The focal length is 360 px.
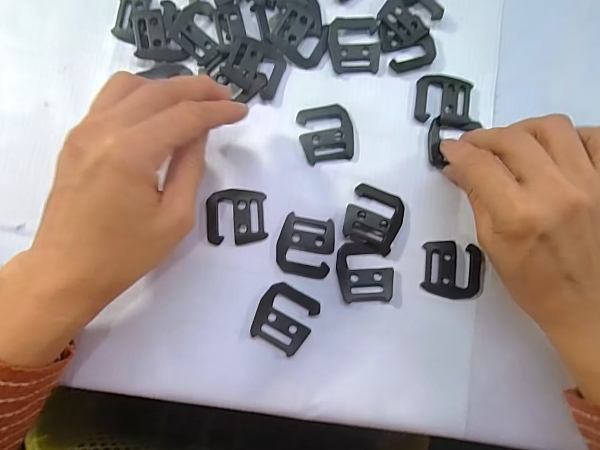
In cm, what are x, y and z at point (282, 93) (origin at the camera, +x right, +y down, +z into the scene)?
(-1.3, -9.1, 24.7)

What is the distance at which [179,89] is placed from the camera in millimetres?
186

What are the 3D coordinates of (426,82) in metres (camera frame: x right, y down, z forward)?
(0.089, -0.100, 0.249)

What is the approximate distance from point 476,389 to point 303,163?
0.187m

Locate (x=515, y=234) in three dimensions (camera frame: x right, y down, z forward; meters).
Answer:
(0.110, 0.005, 0.182)

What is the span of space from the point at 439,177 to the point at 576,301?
0.347ft

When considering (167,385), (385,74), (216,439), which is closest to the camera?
(167,385)

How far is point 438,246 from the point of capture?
0.237 metres

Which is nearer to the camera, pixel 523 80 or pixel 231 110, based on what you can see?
pixel 231 110

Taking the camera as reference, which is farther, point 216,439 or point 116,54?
point 216,439

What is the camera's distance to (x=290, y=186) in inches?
9.44

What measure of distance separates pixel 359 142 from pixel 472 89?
0.089 m

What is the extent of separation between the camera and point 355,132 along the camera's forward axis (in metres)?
0.245

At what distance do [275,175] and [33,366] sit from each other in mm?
164

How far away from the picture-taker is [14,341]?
0.159 metres

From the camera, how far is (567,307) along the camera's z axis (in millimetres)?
188

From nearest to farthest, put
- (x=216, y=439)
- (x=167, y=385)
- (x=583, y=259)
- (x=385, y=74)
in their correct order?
(x=583, y=259) < (x=167, y=385) < (x=385, y=74) < (x=216, y=439)

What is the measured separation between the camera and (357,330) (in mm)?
232

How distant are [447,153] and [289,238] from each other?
0.383ft

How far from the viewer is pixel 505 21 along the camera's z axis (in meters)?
0.260

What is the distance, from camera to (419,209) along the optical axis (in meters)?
0.242

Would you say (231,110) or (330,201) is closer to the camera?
(231,110)

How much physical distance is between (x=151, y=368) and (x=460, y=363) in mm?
198
